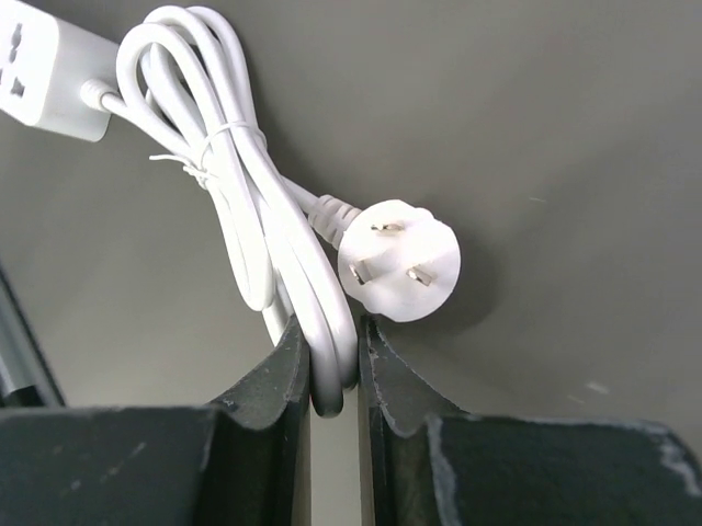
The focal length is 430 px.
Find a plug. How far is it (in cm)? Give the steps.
Position in the image: (398, 260)
Edges: (363, 303), (400, 201)
Apparent size = √((400 - 363)² + (303 - 201)²) = 109 px
Real size ≈ 3.1 cm
Depth = focal length × real size / apparent size = 430 × 3.1 / 109 = 12.2 cm
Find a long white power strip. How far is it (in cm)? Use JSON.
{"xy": [61, 84], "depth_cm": 18.7}
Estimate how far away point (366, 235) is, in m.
0.123
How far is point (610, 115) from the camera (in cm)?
12.3
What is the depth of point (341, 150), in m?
0.159
